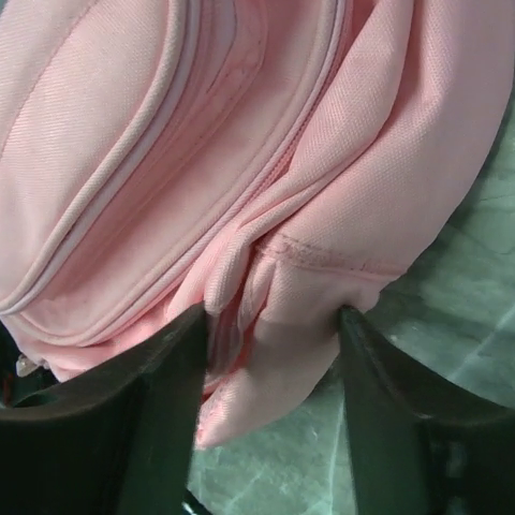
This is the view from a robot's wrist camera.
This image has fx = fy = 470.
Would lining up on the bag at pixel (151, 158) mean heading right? no
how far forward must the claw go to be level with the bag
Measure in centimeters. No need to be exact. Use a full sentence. To be level with the bag, the gripper must still advance 3 centimetres.
